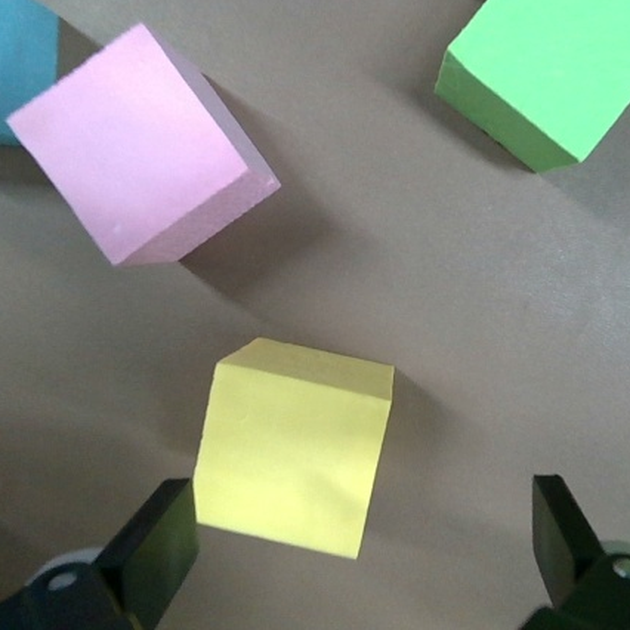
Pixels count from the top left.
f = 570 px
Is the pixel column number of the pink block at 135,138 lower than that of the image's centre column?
yes
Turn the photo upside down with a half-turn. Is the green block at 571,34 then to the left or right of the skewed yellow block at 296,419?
left
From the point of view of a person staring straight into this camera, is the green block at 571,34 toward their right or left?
left
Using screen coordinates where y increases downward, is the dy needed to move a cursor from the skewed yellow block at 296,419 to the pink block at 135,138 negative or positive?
negative
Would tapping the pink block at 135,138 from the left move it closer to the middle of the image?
yes
